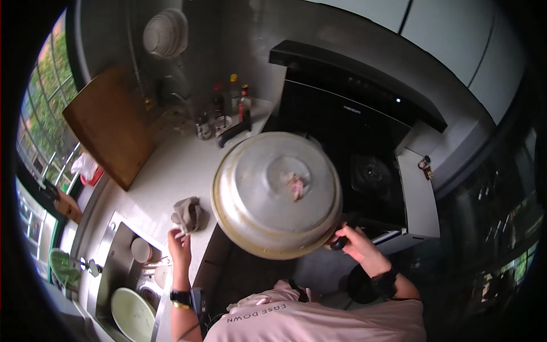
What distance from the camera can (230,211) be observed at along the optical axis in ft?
1.061

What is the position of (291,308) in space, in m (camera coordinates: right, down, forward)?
(0.017, 0.252, 0.231)

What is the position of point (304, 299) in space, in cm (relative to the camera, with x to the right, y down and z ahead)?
(6.2, 37.8, 38.4)

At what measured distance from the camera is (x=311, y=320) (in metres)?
0.193

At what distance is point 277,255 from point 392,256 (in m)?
2.004

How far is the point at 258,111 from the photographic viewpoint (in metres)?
1.068

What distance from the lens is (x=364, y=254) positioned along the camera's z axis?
1.007 ft

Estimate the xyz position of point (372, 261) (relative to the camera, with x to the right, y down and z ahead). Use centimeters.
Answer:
(19.3, 20.6, 29.5)

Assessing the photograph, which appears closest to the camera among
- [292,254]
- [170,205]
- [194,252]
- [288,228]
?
[288,228]

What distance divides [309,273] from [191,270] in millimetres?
986

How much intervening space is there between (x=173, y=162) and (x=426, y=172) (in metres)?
1.592

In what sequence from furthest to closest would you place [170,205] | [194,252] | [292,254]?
[170,205]
[194,252]
[292,254]

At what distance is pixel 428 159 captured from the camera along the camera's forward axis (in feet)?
3.100

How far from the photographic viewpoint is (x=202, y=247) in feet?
1.819

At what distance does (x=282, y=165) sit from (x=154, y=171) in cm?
69.9

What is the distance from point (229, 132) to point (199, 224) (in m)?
0.392

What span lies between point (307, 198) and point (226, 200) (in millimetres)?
160

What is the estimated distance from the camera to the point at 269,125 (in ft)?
3.296

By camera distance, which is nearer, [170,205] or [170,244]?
[170,244]

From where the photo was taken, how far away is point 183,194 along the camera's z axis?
0.663 meters

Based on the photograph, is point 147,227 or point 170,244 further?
point 147,227

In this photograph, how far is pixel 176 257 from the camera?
335 millimetres

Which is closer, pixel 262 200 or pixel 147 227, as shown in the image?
pixel 262 200
